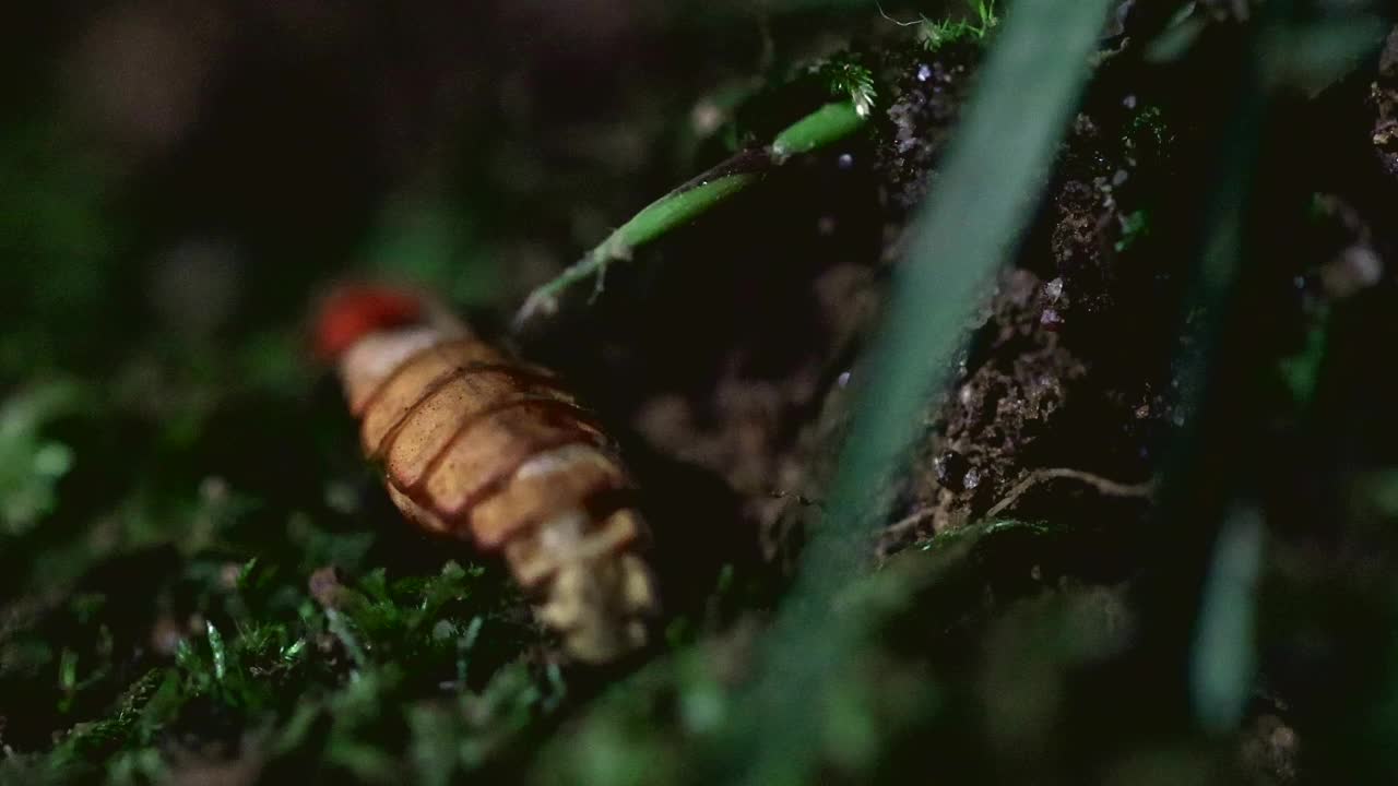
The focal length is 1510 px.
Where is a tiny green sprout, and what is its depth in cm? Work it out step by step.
Position in the image: (708, 192)
Edges: (514, 318), (873, 91)
Span in the image = sqrt((873 - 514)^2 + (318 - 91)^2) = 425 px
Actual span: about 1.4 cm
Depth = focal length * actual span / span in the image = 1510 * 1.4 / 425 = 5.0 cm
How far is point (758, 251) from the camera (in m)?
0.057
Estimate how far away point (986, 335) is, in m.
0.048
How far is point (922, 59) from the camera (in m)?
0.049
